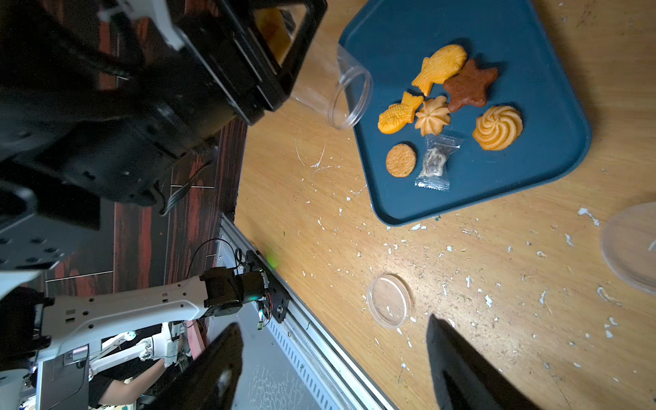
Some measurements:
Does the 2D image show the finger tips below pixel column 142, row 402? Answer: No.
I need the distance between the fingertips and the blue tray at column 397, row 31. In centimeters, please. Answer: The blue tray at column 397, row 31 is 36.0 centimeters away.
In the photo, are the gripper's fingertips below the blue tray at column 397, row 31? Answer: Yes.
